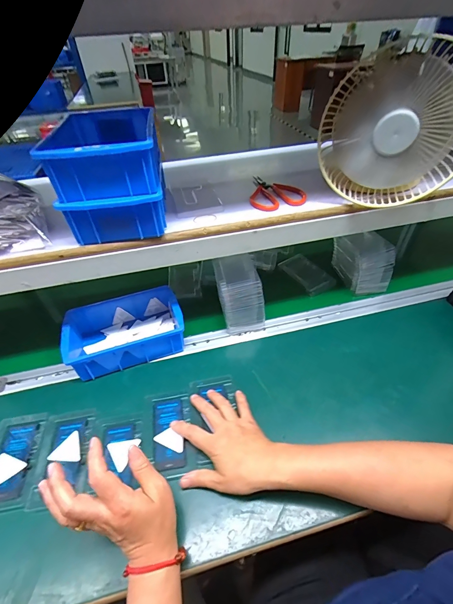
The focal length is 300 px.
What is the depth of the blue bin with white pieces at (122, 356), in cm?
55.8
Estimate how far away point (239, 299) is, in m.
0.54
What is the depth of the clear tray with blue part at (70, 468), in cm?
43.2
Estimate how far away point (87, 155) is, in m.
0.39
